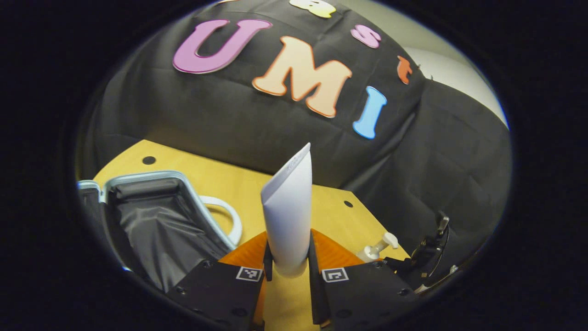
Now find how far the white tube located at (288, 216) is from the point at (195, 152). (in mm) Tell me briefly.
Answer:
Straight line: 566mm.
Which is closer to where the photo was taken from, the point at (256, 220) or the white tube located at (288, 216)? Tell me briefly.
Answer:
Should be the white tube located at (288, 216).
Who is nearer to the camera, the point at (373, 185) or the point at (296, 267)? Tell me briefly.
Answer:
The closer one is the point at (296, 267).
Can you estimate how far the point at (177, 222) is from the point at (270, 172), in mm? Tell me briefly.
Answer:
About 439mm, straight-line.
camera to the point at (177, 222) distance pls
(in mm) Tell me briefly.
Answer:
Roughly 201mm.
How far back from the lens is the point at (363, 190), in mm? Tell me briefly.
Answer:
About 832mm.
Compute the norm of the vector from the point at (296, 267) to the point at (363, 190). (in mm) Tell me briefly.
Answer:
Looks like 849mm.
